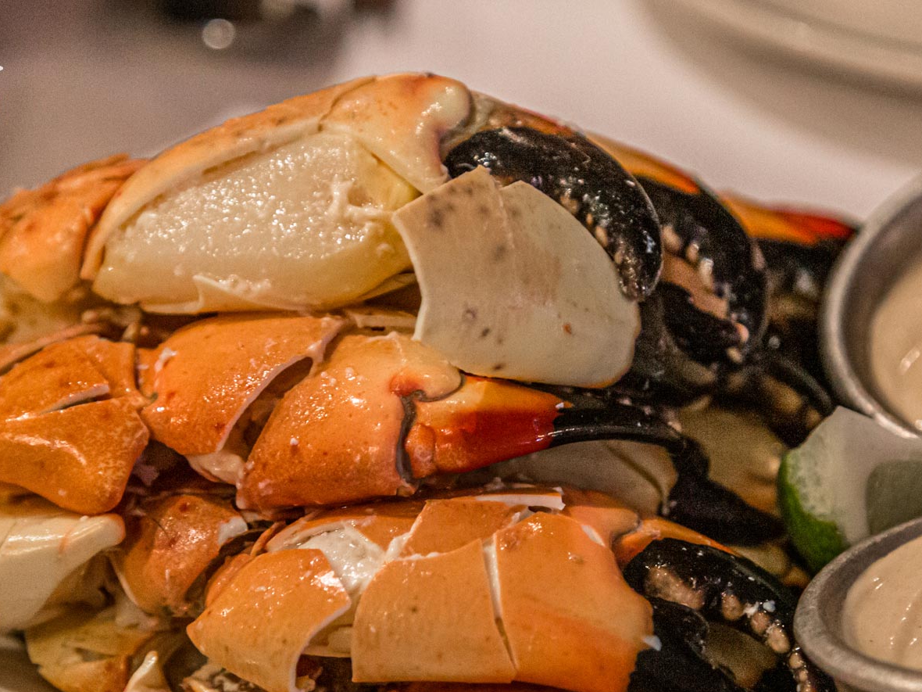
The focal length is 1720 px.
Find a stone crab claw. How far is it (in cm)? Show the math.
Position in the image: (394, 420)
Endpoints: (143, 383), (778, 525)
Apparent span = √((778 − 143)² + (525 − 383)²) = 651 px
Physical span ≈ 10.1 cm
Depth = focal length × physical span ÷ apparent span = 1720 × 10.1 ÷ 651 = 26.7 cm
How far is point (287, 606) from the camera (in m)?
0.252
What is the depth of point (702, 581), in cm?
25.7
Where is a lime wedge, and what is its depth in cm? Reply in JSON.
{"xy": [867, 484], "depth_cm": 28.8}
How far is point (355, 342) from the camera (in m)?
0.273
